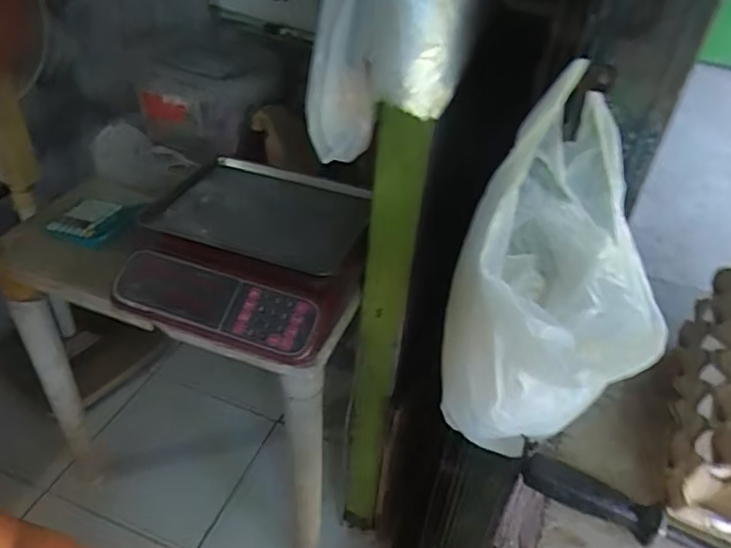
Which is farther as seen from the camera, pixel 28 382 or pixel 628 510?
pixel 28 382

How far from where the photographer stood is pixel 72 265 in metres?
0.923

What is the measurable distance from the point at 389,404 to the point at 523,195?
0.567 m

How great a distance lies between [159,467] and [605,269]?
4.293 feet

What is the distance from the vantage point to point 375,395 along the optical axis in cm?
107.7

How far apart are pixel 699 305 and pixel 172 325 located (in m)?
0.681

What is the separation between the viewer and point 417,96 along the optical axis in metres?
0.575

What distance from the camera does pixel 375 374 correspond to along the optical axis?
103.8 cm

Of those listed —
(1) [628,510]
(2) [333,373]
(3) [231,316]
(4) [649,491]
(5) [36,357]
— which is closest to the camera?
(1) [628,510]

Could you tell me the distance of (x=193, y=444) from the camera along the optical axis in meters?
1.498

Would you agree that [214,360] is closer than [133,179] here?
No

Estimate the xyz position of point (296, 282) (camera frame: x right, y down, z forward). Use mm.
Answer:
(-95, 12, 811)

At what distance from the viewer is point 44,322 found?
1.040 m

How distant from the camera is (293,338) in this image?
0.796m

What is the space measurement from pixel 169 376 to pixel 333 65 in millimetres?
1195

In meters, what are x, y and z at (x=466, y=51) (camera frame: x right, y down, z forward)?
(0.095, -0.209, 0.557)

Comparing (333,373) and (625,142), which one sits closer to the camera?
(625,142)

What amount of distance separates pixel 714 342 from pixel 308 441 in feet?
1.931

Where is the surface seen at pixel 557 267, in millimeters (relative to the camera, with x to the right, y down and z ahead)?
(196, -6, 604)

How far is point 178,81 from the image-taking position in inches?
46.82

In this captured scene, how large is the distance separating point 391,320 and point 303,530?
481 mm

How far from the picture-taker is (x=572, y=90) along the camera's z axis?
55.2 centimetres

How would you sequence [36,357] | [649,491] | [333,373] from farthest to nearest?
[333,373]
[36,357]
[649,491]
